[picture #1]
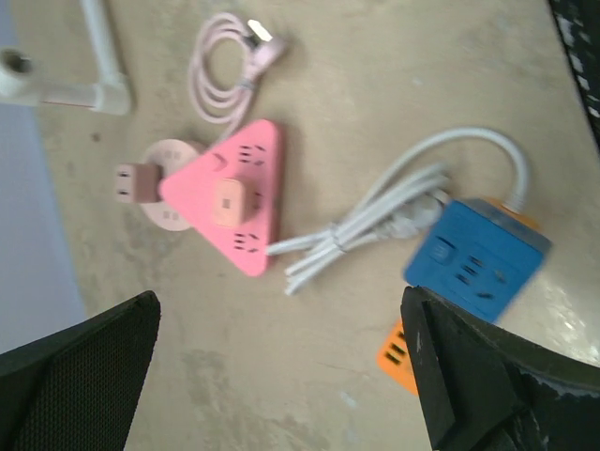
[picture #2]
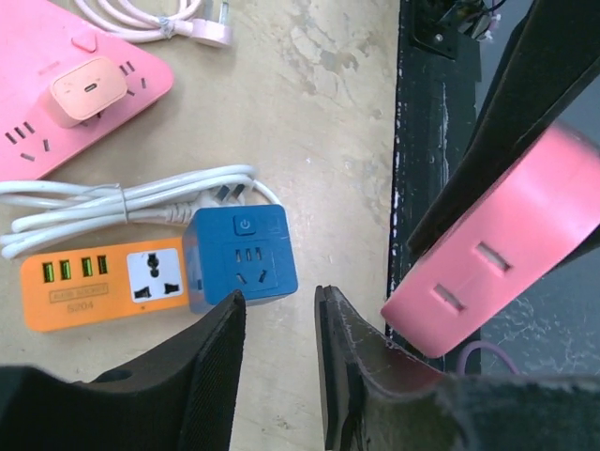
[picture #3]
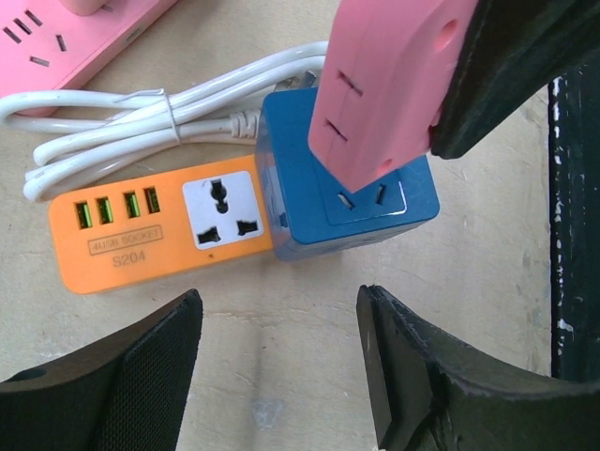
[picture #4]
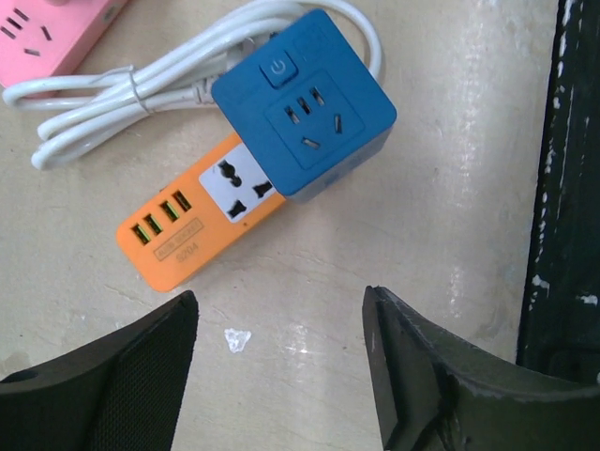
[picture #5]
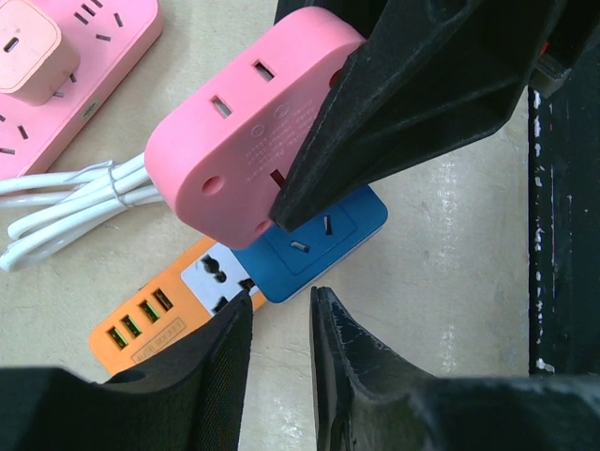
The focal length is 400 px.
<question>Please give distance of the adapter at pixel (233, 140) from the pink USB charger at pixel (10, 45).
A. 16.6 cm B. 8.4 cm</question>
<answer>A. 16.6 cm</answer>
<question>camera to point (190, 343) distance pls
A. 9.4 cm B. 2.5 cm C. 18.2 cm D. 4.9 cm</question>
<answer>A. 9.4 cm</answer>
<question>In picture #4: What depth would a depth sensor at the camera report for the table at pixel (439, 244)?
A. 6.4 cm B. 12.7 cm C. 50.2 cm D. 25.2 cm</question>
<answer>D. 25.2 cm</answer>
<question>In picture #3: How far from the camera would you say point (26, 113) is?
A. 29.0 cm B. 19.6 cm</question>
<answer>B. 19.6 cm</answer>
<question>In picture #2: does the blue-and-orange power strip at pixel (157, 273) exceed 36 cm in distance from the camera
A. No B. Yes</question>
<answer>A. No</answer>
